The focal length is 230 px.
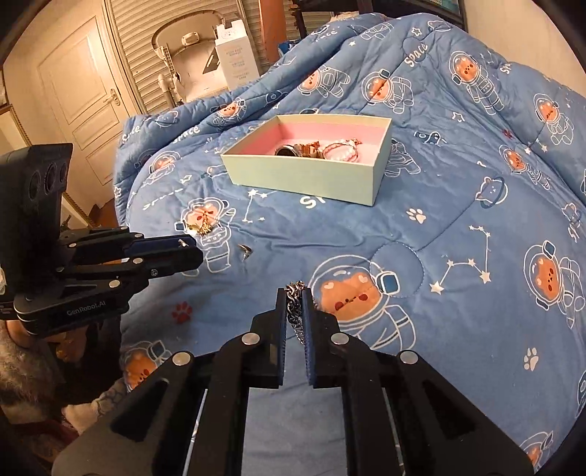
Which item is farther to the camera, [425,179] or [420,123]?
[420,123]

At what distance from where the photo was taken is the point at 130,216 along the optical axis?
31.0cm

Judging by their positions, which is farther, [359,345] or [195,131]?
[195,131]

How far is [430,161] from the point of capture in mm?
265

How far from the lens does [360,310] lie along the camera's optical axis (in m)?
0.16

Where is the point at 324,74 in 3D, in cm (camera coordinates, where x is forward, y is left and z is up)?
(36.7, -6.5, 32.8)

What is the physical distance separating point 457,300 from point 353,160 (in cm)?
22.0

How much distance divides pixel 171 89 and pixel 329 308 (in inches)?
60.50

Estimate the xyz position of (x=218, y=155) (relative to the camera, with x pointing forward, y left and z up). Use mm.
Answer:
(380, 137, 148)

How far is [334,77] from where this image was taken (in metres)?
0.36

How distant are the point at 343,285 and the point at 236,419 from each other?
0.15 m

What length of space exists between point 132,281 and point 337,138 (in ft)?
1.12

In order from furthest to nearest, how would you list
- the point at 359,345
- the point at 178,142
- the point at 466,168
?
1. the point at 178,142
2. the point at 466,168
3. the point at 359,345

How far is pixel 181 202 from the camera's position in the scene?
0.30 m

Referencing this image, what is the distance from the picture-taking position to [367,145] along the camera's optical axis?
0.32m

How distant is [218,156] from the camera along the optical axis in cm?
37.8

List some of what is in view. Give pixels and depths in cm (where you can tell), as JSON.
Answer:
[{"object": "open box", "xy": [304, 176], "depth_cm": 24.0}, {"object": "panelled door", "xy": [84, 92]}]

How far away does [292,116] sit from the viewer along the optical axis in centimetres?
34.4
